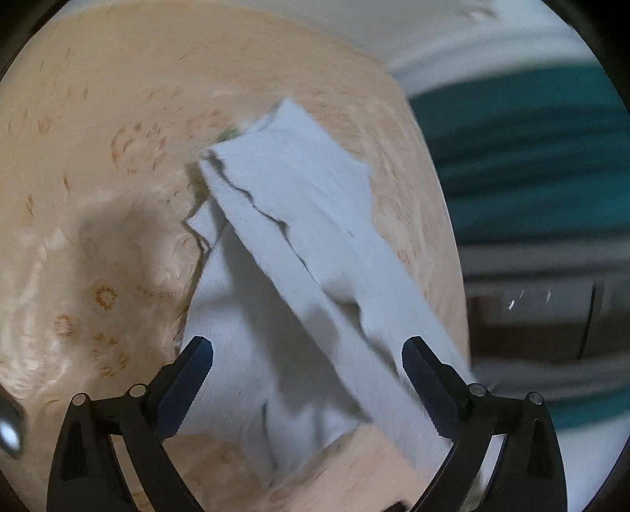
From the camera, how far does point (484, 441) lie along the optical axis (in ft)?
0.17

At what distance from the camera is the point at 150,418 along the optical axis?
0.197 ft

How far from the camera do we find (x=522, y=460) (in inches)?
1.72

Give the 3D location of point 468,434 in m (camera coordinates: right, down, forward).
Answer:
(0.035, 0.038, 0.054)

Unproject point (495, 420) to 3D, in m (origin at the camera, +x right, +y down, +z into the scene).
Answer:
(0.045, 0.038, 0.057)

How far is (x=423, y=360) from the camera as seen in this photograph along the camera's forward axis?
0.293 ft

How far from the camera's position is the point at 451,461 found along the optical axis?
47 millimetres

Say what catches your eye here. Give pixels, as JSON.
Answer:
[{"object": "pale blue fleecy garment", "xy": [299, 221]}, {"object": "beige flower-patterned bedspread", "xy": [99, 158]}]

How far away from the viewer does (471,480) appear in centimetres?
4.2

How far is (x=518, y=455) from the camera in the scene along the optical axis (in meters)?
0.05

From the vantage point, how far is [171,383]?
0.07 metres

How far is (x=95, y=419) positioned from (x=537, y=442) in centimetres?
11.6
